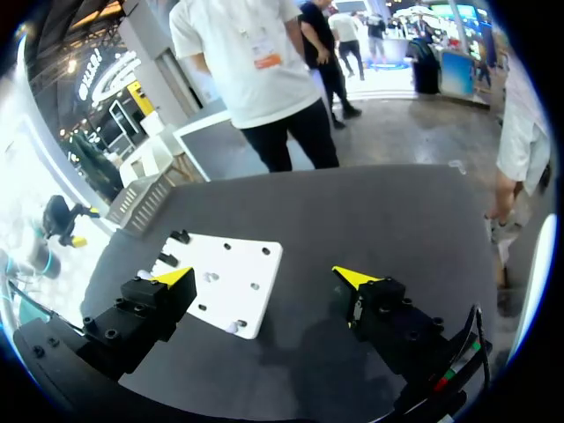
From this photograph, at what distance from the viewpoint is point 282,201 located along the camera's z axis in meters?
0.37

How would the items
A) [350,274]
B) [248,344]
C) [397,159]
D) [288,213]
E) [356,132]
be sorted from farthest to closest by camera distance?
[356,132] → [397,159] → [288,213] → [248,344] → [350,274]

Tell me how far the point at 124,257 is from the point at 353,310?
0.66 metres

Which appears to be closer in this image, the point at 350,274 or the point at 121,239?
the point at 350,274

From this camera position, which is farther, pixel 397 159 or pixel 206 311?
pixel 397 159

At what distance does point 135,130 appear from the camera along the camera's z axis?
12.811ft

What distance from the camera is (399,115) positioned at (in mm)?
1601

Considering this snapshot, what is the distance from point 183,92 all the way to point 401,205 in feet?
11.52

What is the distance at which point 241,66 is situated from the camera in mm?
478

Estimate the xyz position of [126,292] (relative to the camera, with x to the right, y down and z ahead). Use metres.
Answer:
(-0.060, 0.036, 0.054)

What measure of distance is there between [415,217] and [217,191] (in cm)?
45.4

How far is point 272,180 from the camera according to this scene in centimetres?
42.9

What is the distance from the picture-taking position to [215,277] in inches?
11.35

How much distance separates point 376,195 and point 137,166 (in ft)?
6.98

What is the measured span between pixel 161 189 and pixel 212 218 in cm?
29.4

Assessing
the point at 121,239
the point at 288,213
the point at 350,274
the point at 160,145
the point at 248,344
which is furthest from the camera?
the point at 160,145

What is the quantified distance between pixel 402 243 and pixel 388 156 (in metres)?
1.40

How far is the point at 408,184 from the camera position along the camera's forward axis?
0.27 metres

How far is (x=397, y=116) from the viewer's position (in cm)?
159.9

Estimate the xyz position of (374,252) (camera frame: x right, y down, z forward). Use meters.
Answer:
(0.146, 0.066, 0.231)

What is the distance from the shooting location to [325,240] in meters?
0.28

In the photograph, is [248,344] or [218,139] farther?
[218,139]

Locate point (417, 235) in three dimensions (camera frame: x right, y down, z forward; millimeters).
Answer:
(215, 44, 212)
